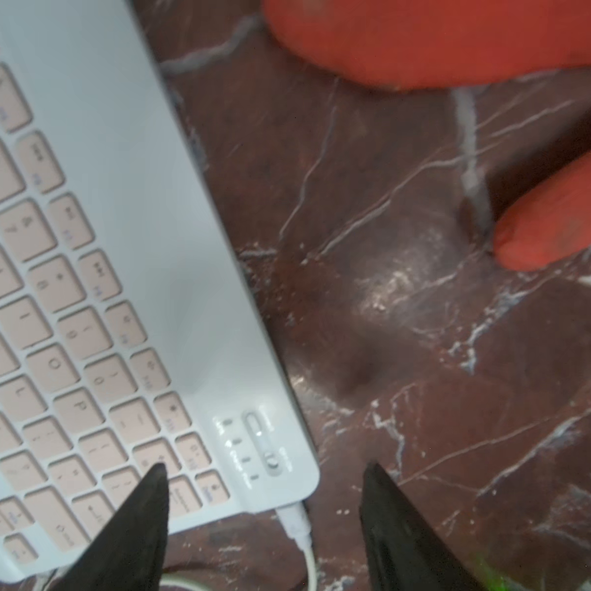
> Were the photo reflected across its horizontal midline, where would the pink keyboard at 3,255 end up, left or right?
left
> Assuming x increases rightward, does the pink keyboard at 3,255 have a larger x-coordinate than the image's centre pixel?
no
